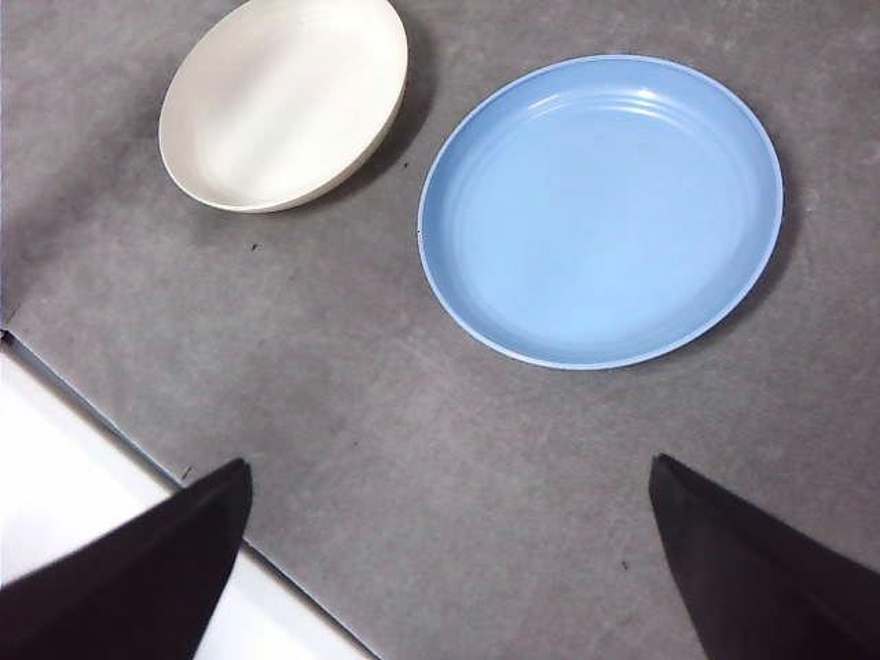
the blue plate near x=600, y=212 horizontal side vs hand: Right
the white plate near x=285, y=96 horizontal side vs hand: Left
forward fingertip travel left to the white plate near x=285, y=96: 40.2 cm
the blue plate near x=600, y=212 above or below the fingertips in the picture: Above
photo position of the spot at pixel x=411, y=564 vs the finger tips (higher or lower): Lower
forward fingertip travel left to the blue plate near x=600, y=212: 26.4 cm
